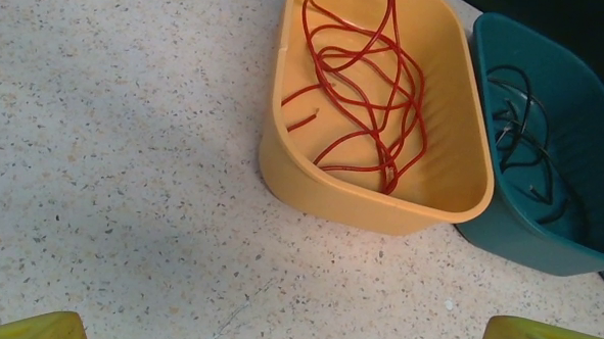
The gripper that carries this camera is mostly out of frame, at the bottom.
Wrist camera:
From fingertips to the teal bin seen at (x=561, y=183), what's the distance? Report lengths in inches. It measures 16.4 inches.
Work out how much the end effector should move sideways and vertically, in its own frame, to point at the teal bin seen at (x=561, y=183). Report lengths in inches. Go 11.0 inches right and 3.9 inches down.
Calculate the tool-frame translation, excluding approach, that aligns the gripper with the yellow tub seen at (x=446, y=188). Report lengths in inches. You'd move 4.9 inches right and 2.5 inches down.
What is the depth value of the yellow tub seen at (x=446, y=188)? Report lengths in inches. It's about 11.9 inches away.
